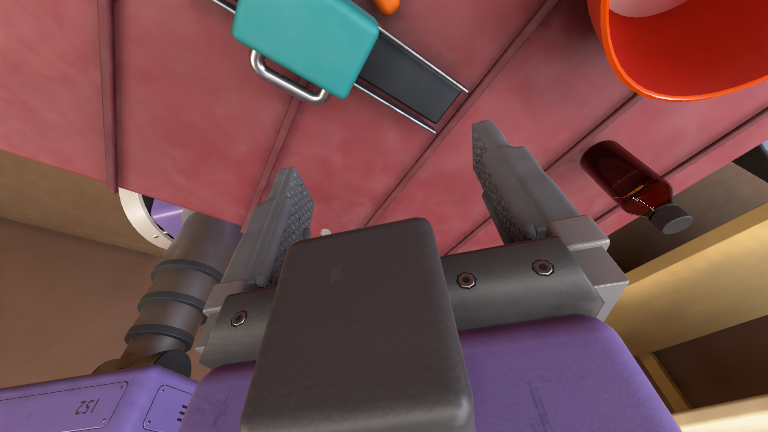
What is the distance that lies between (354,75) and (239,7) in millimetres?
84

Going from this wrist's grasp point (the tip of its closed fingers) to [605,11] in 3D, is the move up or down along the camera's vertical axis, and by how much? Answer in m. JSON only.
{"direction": "up", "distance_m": 0.101}

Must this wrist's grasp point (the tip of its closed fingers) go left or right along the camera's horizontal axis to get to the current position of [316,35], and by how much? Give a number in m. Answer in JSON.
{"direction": "left", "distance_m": 0.048}

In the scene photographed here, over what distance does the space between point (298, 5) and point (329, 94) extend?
0.240 feet

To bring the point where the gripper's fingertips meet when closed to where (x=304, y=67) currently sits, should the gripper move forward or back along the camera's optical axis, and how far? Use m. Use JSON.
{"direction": "forward", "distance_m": 0.054}

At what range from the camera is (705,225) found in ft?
5.146

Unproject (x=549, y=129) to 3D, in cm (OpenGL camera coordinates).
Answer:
(20.0, 10.5, -33.8)

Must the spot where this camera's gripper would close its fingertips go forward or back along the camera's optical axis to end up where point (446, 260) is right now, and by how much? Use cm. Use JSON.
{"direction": "back", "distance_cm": 8.3}

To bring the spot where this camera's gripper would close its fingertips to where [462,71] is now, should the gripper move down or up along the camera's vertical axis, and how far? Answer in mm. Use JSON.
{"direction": "up", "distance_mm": 121}

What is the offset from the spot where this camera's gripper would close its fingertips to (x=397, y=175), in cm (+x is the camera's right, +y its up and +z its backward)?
(1.7, 2.7, -21.7)

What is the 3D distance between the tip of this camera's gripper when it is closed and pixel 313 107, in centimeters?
18.9

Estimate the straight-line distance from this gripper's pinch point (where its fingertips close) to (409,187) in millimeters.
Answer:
235

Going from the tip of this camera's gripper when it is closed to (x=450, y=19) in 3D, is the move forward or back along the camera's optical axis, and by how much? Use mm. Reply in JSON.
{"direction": "forward", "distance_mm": 99}

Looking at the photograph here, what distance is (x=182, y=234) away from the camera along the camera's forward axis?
0.714 m

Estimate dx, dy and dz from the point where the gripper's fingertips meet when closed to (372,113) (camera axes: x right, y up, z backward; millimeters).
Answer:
(-14, 87, -156)

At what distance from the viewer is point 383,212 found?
40.8 cm

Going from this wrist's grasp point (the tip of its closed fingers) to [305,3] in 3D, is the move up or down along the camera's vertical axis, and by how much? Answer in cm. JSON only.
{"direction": "up", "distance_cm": 11.2}

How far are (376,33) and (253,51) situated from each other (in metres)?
0.102

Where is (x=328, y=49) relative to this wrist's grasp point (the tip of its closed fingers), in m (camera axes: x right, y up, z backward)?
(-0.041, 0.093, -0.046)

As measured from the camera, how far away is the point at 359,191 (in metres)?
0.388
